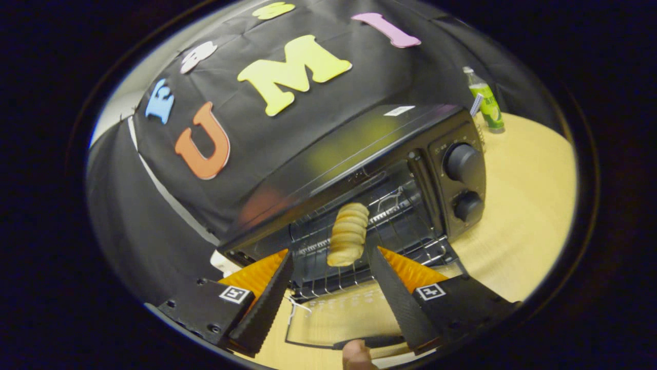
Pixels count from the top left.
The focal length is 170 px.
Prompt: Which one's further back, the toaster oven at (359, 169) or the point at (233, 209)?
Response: The point at (233, 209).

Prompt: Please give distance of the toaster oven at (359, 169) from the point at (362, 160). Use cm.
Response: 0.8 centimeters.

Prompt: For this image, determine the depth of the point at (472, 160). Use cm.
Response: 9.4 centimeters.

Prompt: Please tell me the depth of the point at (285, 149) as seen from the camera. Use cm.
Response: 52.0 centimeters.

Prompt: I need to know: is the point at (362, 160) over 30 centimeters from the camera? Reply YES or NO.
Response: NO.

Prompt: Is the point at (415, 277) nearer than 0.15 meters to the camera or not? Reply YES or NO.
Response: YES.

